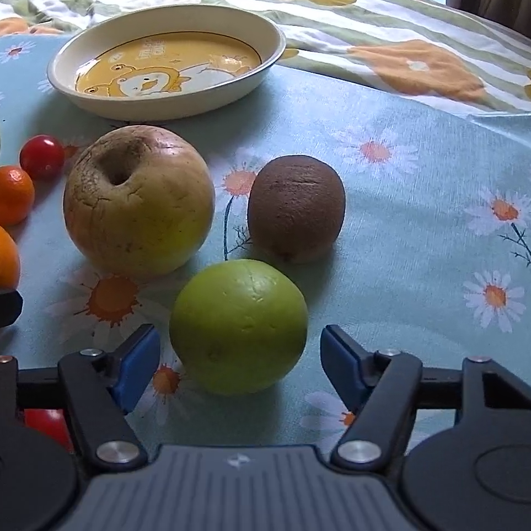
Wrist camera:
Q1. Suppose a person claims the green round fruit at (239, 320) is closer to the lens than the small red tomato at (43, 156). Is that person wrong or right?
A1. right

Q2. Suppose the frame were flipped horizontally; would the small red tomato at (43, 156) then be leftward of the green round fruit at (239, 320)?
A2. no

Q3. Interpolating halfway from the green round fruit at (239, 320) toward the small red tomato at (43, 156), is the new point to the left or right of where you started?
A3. left

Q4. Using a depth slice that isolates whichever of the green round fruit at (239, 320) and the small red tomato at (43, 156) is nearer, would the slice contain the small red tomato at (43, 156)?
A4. no

